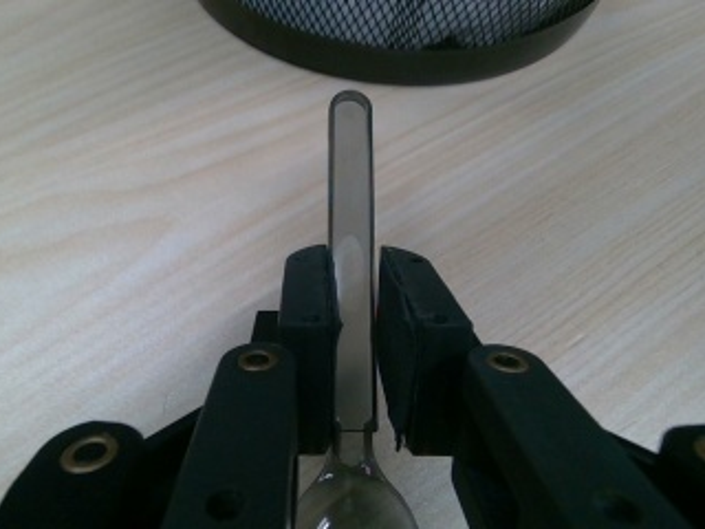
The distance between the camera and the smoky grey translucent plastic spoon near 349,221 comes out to 9.4 cm.
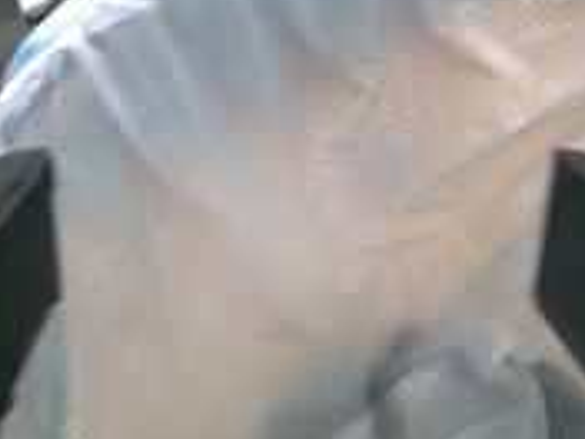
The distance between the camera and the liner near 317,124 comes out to 26.5 cm.
